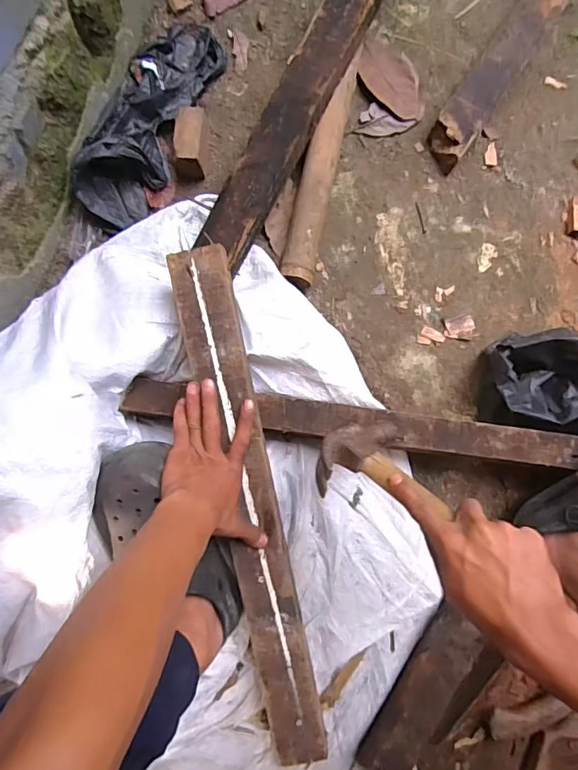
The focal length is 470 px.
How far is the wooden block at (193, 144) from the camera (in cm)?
63.7
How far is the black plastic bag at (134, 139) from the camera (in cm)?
62.7
